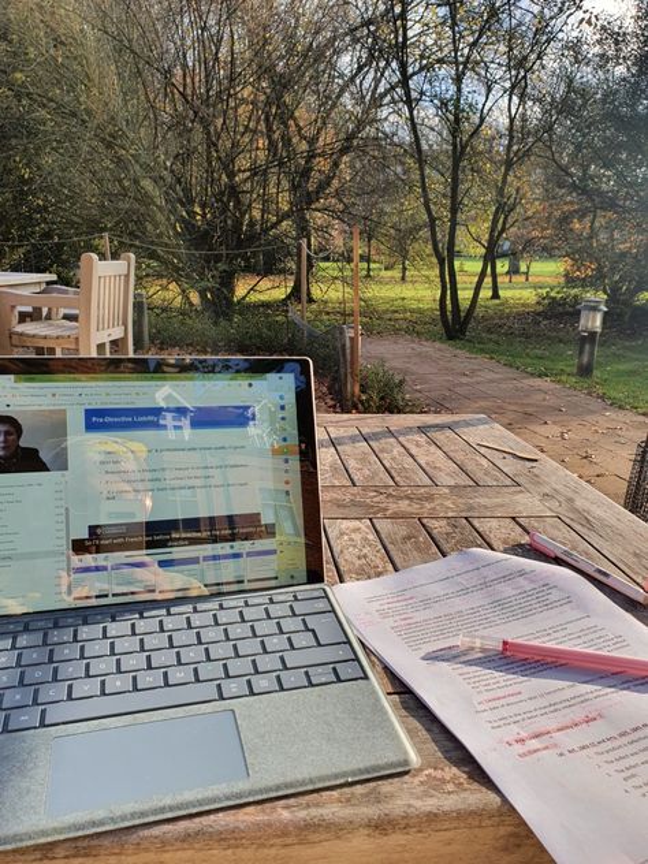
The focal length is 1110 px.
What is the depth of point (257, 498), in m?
0.64
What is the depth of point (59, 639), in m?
0.61
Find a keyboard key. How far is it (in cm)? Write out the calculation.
Pixel: (130, 703)
Edges: (45, 715), (216, 689)
Apparent size = sqrt((216 - 45)^2 + (715 - 689)^2) = 173 px
True size: about 9.1 cm
Distance = focal length * true size / apparent size = 1110 * 9.1 / 173 = 58.4 cm
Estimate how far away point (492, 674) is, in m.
0.61
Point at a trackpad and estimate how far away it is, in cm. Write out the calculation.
Pixel: (144, 762)
Edges: (49, 781), (241, 743)
Apparent size = sqrt((241 - 49)^2 + (781 - 743)^2) = 196 px
True size: about 10.0 cm
Distance = focal length * true size / apparent size = 1110 * 10.0 / 196 = 56.6 cm
